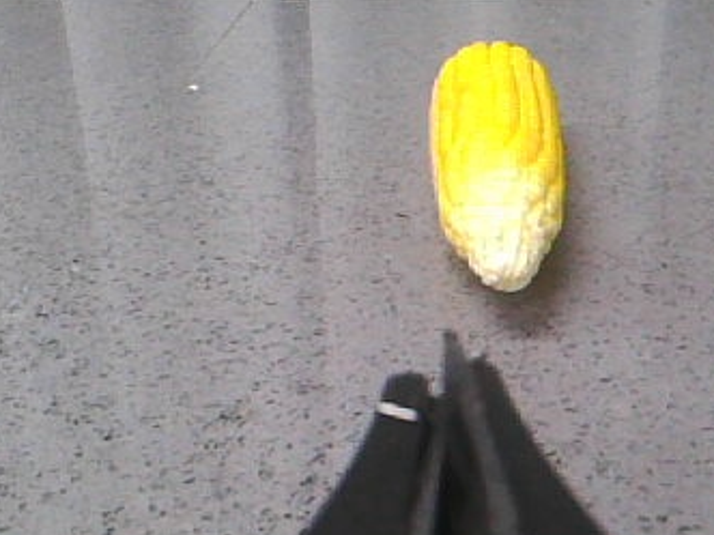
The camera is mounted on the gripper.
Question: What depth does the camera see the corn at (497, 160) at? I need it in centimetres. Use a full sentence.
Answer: The z-distance from the camera to the corn at (497, 160) is 33.5 cm.

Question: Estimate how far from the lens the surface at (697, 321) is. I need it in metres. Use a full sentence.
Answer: The surface at (697, 321) lies at roughly 0.323 m from the camera.

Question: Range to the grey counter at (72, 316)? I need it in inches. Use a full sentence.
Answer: Looking through the camera, the grey counter at (72, 316) is about 13.5 in away.

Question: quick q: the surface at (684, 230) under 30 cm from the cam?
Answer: No.

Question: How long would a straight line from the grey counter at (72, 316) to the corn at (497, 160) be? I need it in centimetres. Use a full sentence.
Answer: The straight-line distance between the grey counter at (72, 316) and the corn at (497, 160) is 14.3 cm.

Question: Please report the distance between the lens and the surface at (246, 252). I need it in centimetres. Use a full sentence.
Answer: The surface at (246, 252) lies at roughly 37.8 cm from the camera.

